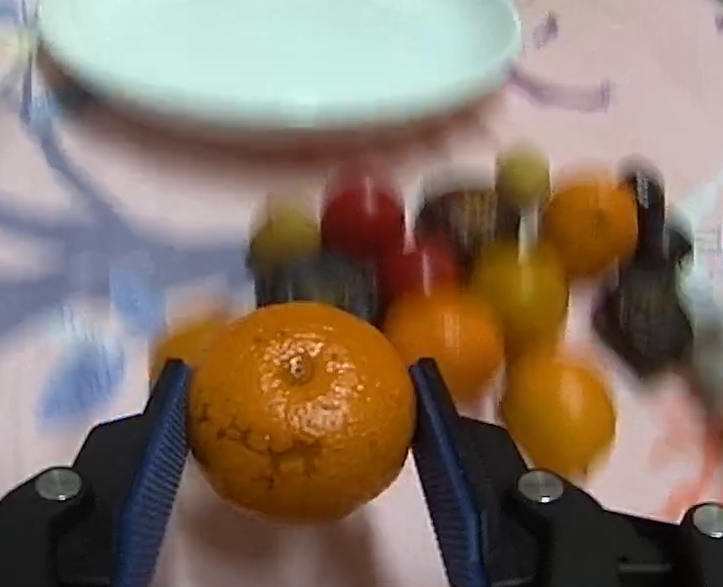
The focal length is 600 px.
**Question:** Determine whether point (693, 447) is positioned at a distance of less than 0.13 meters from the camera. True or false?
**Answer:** false

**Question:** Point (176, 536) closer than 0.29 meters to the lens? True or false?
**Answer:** true

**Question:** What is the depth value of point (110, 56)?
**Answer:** approximately 0.260 meters

